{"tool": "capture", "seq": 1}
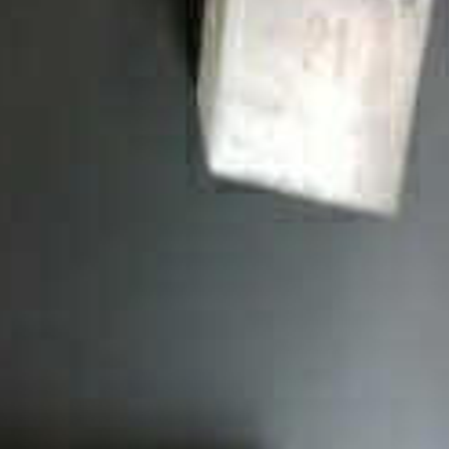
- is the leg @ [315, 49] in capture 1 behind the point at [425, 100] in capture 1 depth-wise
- No
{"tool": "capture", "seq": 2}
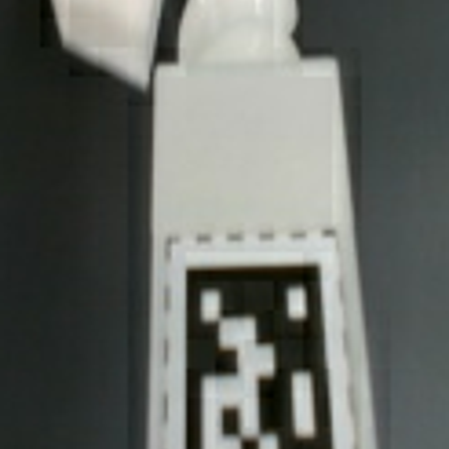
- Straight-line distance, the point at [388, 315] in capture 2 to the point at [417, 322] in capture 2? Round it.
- Around 1cm, point to point.
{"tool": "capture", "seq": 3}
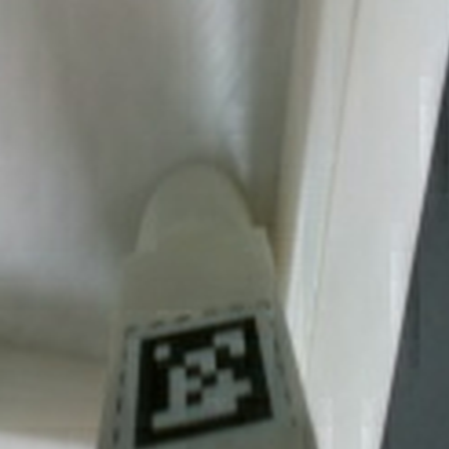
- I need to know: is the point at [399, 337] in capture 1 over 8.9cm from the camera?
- Yes
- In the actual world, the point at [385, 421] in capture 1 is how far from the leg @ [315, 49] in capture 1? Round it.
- About 7cm, straight-line.
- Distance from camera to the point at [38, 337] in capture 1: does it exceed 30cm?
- No
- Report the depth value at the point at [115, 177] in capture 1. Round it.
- I'd say 12cm.
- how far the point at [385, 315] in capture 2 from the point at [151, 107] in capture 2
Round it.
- About 9cm.
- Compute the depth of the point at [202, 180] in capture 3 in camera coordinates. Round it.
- Around 15cm.
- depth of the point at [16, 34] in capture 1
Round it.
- Depth: 11cm.
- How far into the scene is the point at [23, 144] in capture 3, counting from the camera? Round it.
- I'd estimate 15cm.
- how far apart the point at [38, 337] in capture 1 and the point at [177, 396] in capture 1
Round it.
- 3cm or so.
